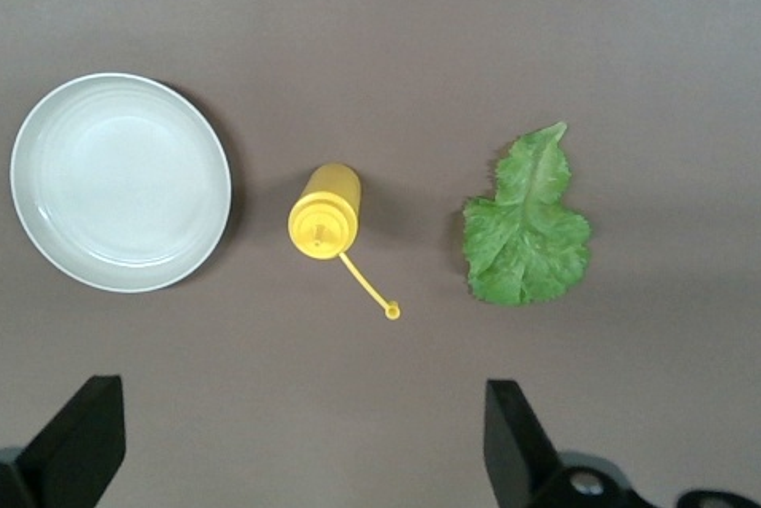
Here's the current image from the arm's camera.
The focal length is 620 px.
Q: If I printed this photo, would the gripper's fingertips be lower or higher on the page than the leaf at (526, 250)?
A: lower
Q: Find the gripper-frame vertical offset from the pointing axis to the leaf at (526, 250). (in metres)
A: down by 0.055
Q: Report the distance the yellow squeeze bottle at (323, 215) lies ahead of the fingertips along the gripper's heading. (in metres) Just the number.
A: 0.249
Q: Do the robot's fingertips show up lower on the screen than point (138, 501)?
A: no
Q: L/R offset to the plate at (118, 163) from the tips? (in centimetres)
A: left by 19.7
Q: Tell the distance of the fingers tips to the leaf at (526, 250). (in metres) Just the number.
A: 0.414
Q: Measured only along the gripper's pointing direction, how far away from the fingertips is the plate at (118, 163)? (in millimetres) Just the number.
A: 403
